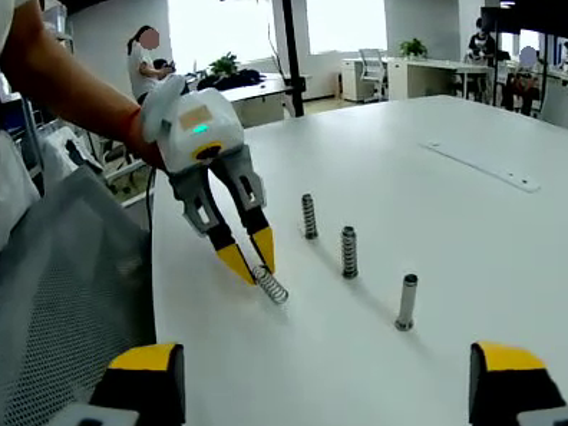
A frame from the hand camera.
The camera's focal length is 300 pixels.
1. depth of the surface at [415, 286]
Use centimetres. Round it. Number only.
21
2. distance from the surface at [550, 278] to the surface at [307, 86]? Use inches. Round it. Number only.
207
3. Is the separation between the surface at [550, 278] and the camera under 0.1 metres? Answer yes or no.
No.
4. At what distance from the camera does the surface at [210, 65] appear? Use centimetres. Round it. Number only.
311
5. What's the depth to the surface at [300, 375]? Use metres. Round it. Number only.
0.22
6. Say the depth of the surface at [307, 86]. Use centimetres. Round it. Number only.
497
